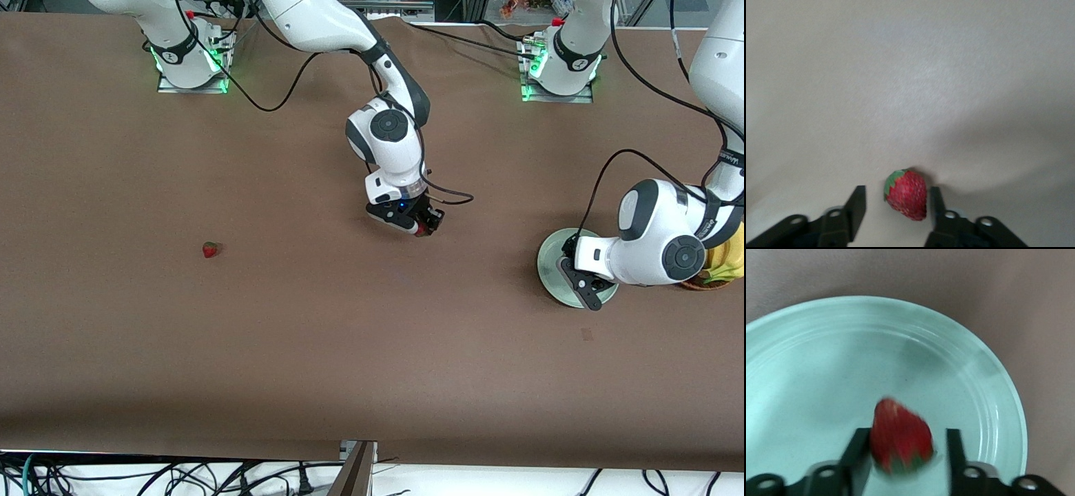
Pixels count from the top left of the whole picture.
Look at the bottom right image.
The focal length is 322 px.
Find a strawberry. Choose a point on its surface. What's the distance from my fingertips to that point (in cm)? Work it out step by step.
Where the fingertips would meet: pixel (908, 447), depth ≈ 16.4 cm
Strawberry: pixel (901, 436), depth ≈ 14.2 cm
Ahead = object depth − fingertip depth = 14.2 − 16.4 = -2.2 cm
Right of the fingertips ≈ -0.2 cm
Down from the fingertips ≈ -1.3 cm
Total distance = √(ahead² + right² + down²) = √((-2.2)² + (-0.2)² + (-1.3)²) = 2.6 cm
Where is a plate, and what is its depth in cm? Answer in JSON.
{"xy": [760, 372], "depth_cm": 16.5}
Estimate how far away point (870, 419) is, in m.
0.19
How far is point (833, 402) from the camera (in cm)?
18.1
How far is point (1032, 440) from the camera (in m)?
0.23
